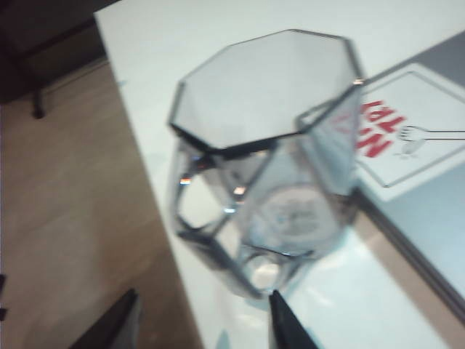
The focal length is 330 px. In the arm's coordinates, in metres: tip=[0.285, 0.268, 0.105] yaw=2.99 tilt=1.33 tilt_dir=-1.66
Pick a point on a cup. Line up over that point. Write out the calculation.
Cup: pixel (268, 156)
Going straight down, the gripper lands: below the image
Error right in the image ≈ 0.023 m
Error up in the image ≈ 0.042 m
Image right, in the arm's axes = (cos(yaw), sin(yaw)) = (cos(2.99), sin(2.99)) = (-0.989, 0.151)
Image up, in the arm's axes = (-sin(yaw), cos(yaw)) = (-0.151, -0.989)
Move = error right · image right + error up · image up = 0.023 · (-0.989, 0.151) + 0.042 · (-0.151, -0.989) = (-0.029, -0.038) m
Goal = tip + move = (0.285, 0.268) + (-0.029, -0.038) = (0.256, 0.230) m
Distance to move = √((-0.029)² + (-0.038)²) = 0.048 m
Lined up already (within 0.02 m)? 0.048 ≥ 0.02, so no
